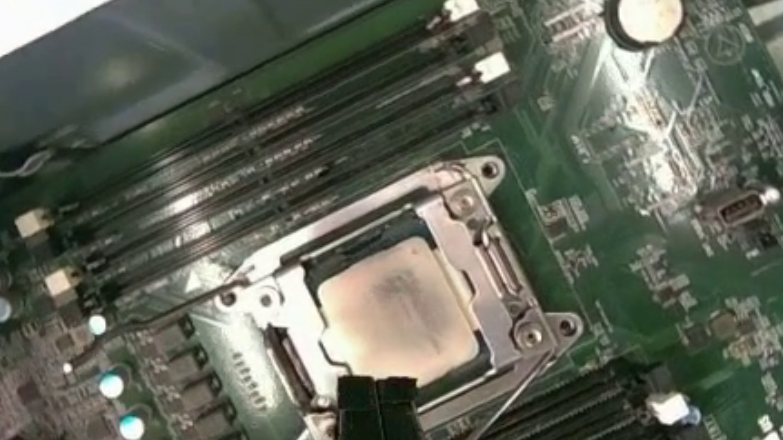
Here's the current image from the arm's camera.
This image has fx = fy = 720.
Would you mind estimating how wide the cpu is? 4.4 cm wide.
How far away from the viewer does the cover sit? Looks like 22.5 cm.
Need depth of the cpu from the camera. Roughly 22.4 cm.
